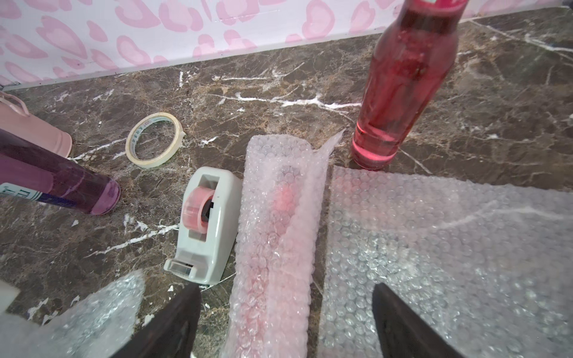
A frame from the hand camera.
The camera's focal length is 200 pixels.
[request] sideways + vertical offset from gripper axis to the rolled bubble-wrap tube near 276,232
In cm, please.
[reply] left: 0.9 cm / down: 3.2 cm
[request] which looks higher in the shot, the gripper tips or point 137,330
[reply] the gripper tips
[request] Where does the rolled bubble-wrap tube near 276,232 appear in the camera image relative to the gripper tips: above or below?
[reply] above
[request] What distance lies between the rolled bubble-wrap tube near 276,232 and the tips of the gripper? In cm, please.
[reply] 8.5 cm
